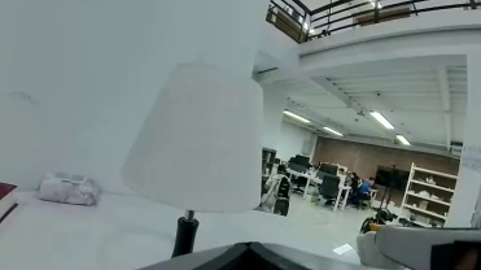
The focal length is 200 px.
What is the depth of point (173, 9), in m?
0.595
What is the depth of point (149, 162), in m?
0.213
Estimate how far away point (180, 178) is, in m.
0.207
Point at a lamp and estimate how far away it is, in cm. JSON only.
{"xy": [201, 135], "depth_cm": 21.9}
